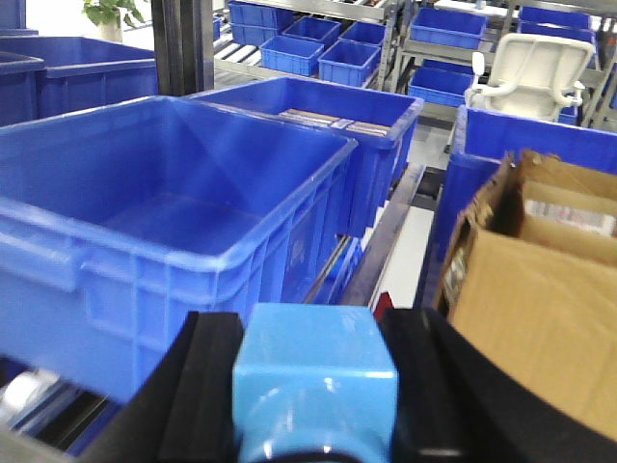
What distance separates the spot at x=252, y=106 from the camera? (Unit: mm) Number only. 1013
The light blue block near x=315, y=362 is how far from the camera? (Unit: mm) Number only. 90
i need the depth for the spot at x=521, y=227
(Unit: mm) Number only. 488
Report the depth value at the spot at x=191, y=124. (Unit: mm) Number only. 748
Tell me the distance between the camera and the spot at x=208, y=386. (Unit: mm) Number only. 87
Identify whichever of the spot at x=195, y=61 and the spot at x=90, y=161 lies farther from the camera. spot at x=195, y=61
